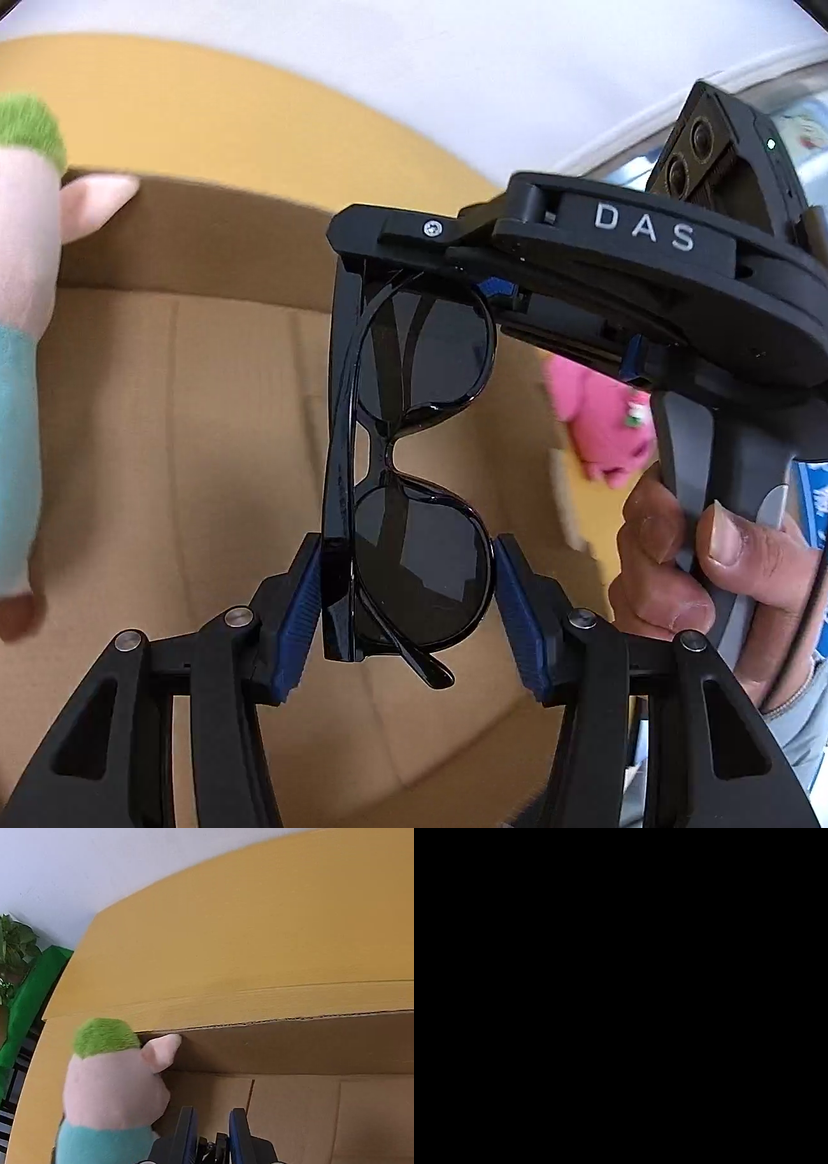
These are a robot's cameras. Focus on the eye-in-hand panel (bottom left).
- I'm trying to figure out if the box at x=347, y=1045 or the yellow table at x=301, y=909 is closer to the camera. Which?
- The box.
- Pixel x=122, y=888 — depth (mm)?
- 737 mm.
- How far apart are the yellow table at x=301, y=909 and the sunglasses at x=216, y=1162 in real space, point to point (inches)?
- 13.3 in.
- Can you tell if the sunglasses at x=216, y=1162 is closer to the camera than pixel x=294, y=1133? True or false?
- True.
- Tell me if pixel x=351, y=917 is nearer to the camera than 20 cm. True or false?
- False.
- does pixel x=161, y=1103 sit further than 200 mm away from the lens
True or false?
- True.
